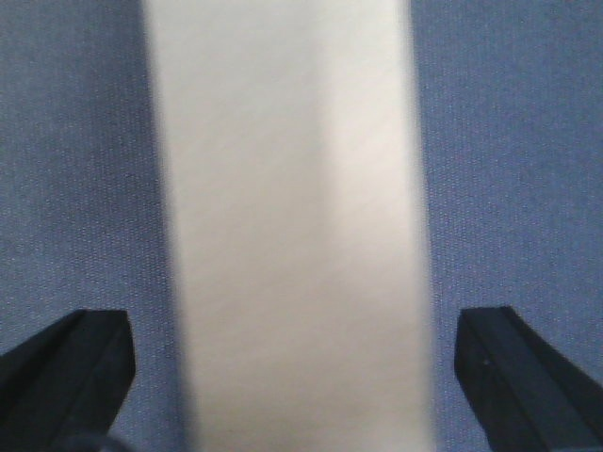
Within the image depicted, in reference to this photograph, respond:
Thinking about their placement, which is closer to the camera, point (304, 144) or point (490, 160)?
point (304, 144)

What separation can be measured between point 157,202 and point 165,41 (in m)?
0.151

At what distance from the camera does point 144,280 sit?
9.80 inches

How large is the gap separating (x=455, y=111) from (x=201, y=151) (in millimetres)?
185

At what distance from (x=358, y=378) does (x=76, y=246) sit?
7.54 inches

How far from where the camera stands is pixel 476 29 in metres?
0.248

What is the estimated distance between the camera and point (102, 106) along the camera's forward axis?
0.243 metres

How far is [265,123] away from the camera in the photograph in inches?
4.06

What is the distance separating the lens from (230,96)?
10.3cm

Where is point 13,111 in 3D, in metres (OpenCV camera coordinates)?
(-0.143, -0.049, 0.242)

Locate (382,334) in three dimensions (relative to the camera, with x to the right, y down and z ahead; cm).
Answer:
(2.0, 2.9, 10.6)

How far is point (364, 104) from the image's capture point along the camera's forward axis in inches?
4.14

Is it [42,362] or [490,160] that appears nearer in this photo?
[42,362]

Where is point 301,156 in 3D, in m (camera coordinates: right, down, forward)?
(0.002, -0.011, 0.104)

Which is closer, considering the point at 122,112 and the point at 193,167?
the point at 193,167

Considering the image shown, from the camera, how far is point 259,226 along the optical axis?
0.103 m

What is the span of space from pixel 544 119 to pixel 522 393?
0.694ft

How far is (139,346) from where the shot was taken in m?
0.248

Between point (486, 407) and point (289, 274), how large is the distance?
47mm

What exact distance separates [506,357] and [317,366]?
3.9 centimetres

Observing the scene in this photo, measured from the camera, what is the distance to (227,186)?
0.104 metres
